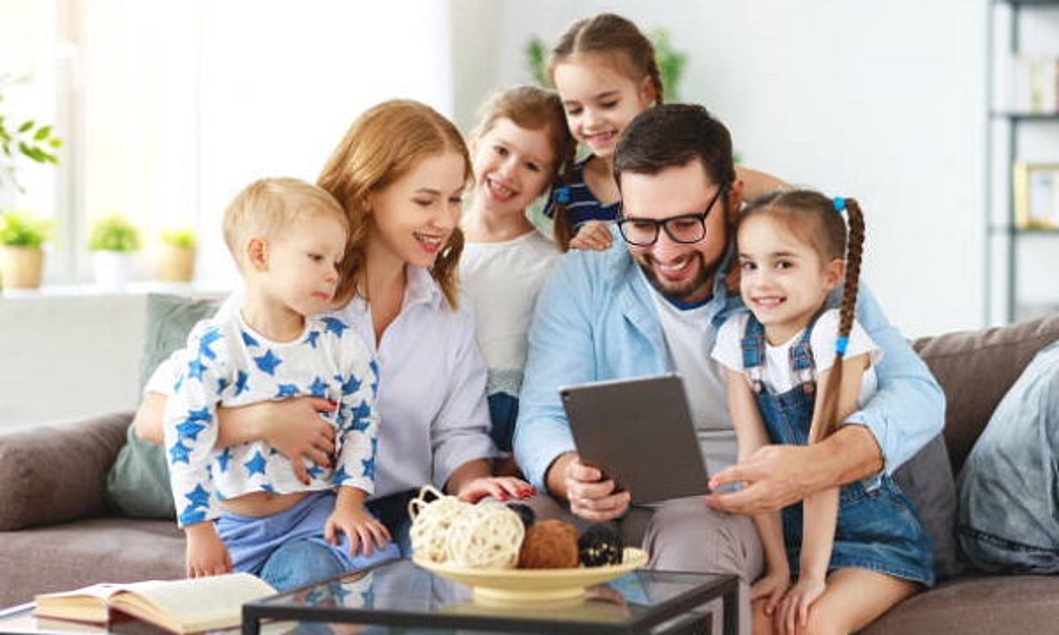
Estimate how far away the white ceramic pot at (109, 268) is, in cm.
465.6
